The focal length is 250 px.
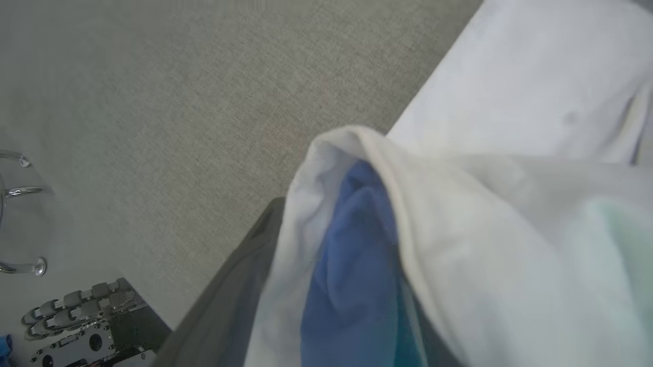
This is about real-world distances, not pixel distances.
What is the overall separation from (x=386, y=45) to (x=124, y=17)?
0.594ft

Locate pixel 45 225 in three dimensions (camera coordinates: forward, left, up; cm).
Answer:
(18.7, 22.0, -3.3)

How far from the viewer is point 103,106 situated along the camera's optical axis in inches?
6.53

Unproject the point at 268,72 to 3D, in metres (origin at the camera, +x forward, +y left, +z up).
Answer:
(0.139, 0.032, 0.061)

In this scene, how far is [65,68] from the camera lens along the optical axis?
0.179 m

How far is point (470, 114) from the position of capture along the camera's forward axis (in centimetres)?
12.0

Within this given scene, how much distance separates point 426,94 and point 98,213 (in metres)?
0.219

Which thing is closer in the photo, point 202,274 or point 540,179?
point 540,179

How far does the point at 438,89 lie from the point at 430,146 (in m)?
0.028

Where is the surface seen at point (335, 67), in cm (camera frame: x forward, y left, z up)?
(13.1, -0.5, 6.0)

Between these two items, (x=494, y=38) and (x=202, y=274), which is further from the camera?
(x=202, y=274)

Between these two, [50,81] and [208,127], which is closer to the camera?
[208,127]

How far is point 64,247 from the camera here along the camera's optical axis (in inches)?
7.11

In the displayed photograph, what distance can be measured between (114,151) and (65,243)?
0.088 metres

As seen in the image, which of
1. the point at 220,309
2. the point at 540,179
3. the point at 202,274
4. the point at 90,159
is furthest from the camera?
the point at 90,159

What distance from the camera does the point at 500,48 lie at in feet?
0.385

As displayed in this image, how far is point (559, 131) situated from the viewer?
114mm

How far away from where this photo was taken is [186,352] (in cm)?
5.2

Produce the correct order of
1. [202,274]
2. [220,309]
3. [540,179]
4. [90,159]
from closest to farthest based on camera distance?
[220,309]
[540,179]
[202,274]
[90,159]

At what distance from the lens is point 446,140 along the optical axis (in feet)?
0.394

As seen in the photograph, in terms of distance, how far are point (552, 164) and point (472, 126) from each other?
3.9 centimetres

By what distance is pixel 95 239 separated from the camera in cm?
17.0
